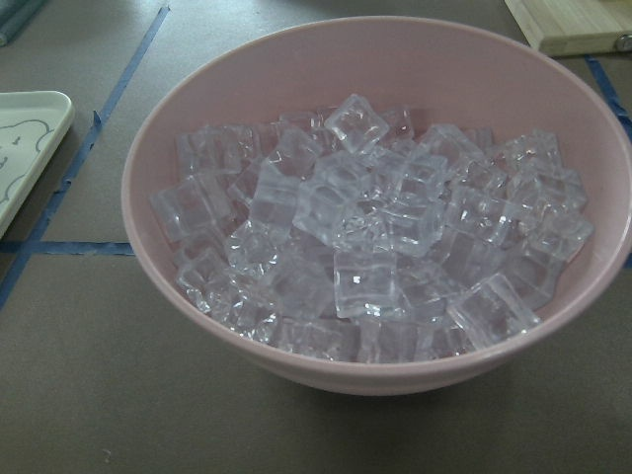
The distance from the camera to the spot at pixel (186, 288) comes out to seventeen centimetres.
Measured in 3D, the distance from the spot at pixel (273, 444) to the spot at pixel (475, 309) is eleven centimetres.
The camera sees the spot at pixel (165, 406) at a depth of twenty-three centimetres.
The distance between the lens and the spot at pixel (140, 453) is twenty-one centimetres.
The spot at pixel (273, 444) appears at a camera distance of twenty-one centimetres.
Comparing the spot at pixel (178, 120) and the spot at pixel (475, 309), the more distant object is the spot at pixel (178, 120).
